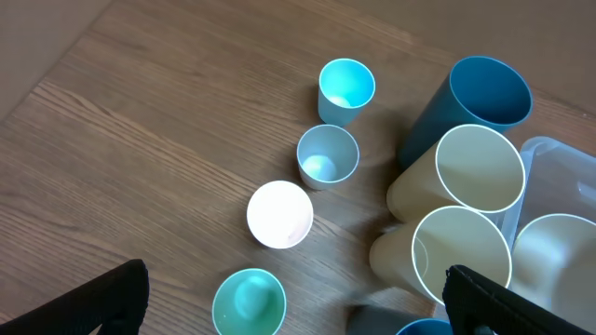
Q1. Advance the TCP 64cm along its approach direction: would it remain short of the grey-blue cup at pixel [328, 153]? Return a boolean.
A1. False

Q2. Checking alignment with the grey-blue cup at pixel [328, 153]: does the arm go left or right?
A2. Right

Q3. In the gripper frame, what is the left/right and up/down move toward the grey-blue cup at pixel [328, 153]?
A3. 4.1cm right, 10.1cm down

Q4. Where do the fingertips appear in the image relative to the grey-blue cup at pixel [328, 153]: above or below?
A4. Below

